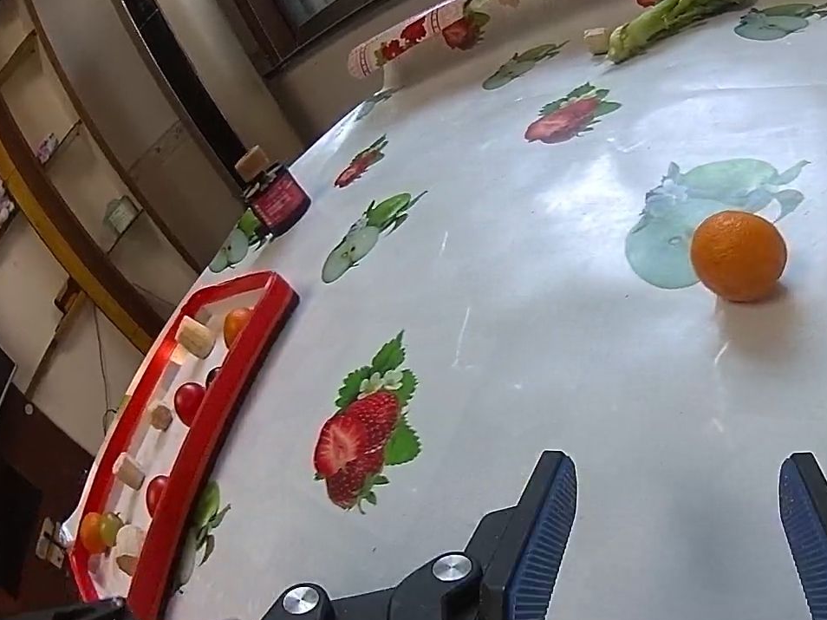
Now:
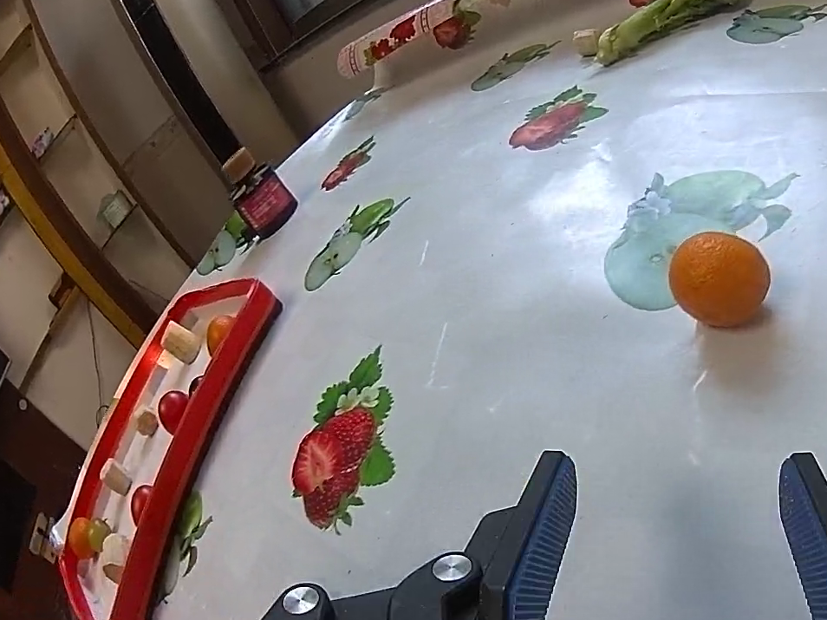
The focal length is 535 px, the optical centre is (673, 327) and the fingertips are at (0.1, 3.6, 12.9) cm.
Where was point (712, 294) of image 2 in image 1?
[732, 268]
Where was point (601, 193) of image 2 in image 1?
[618, 182]
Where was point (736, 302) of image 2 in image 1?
[755, 277]
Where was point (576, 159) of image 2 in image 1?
[592, 150]
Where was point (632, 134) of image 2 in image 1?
[646, 127]
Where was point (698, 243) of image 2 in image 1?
[718, 220]
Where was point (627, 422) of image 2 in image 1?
[650, 394]
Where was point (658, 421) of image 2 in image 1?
[681, 392]
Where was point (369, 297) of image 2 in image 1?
[387, 289]
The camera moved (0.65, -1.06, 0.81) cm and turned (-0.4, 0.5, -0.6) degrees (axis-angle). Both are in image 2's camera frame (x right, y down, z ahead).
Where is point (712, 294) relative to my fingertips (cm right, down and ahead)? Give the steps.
In image 1: (732, 268)
Lens distortion: small
Without the rotation = (732, 268) rotated by (0.4, -0.5, 0.6) degrees = (728, 265)
Shift in y = 265 − 294 = -29 px
Pixels from centre = 265 − 327 = -62 px
Depth = (focal length × move down − pixels from centre × move ahead) ÷ shift = (535 × (-1.06) − (-62) × 0.81) ÷ (-29) = (-567.1 − (-50.22)) ÷ (-29) = -516.88 ÷ (-29) = 17.8 cm
Right of the camera = (x − centre x) × depth ÷ focal length = (712 − 673) × 17.8 ÷ 535 = 1.3 cm
Down from the camera = (y − centre y) × depth ÷ focal length = (294 − 327) × 17.8 ÷ 535 = -1.1 cm
From the fingertips = (right, down, depth) − fingertips = (1.3, -1.1, 17.8) − (0.1, 3.6, 12.9) = (1.2, -4.7, 4.9) cm
Between the fingers? no
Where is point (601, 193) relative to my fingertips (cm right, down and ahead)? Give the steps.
In image 1: (618, 182)
Lens distortion: small
Without the rotation = (618, 182) rotated by (0.4, -0.5, 0.6) degrees = (615, 177)
Shift in y = 177 − 193 = -16 px
Pixels from centre = 177 − 327 = -150 px
Depth = (focal length × move down − pixels from centre × move ahead) ÷ shift = (535 × (-1.06) − (-150) × 0.81) ÷ (-16) = (-567.1 − (-121.5)) ÷ (-16) = -445.6 ÷ (-16) = 27.9 cm
Right of the camera ≈ -3.9 cm
Down from the camera ≈ -7.2 cm
From the fingertips = (right, down, depth) − fingertips = (-3.9, -7.2, 27.9) − (0.1, 3.6, 12.9) = (-4.0, -10.8, 15.0) cm
Between the fingers? no
